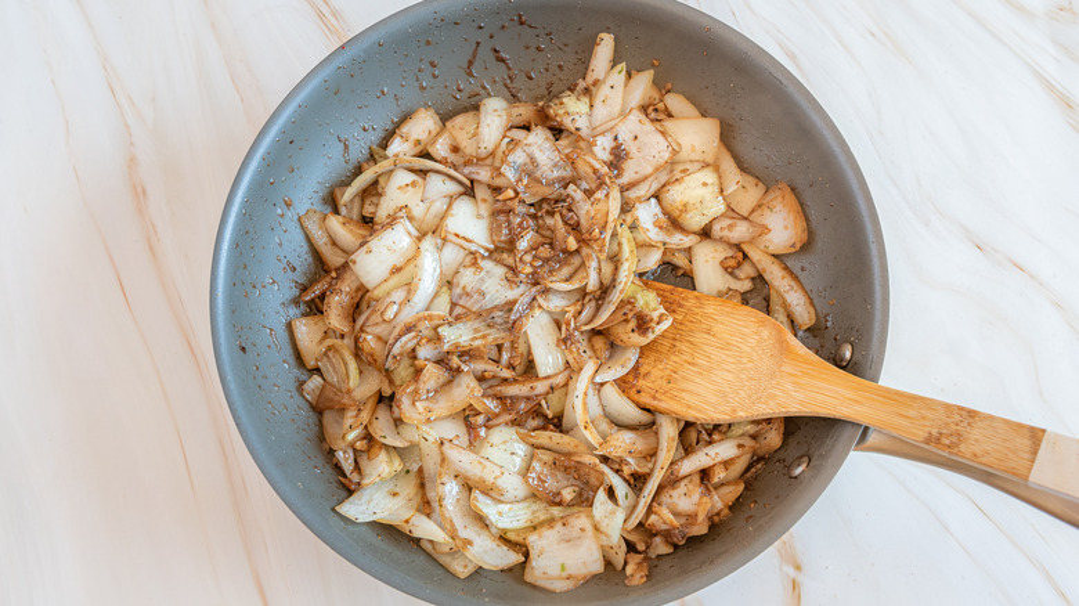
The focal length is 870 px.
<question>Length of the white onion slice @ x=656, y=466 (longest side)?
Options: 24 millimeters | 237 millimeters | 52 millimeters | 111 millimeters</question>
<answer>52 millimeters</answer>
<question>camera to the sliced onion @ x=396, y=165 distance pls
Options: 748 millimeters | 405 millimeters</question>
<answer>405 millimeters</answer>
<question>the depth at the white onion slice @ x=656, y=466?
Options: 386 millimeters | 806 millimeters</question>
<answer>386 millimeters</answer>
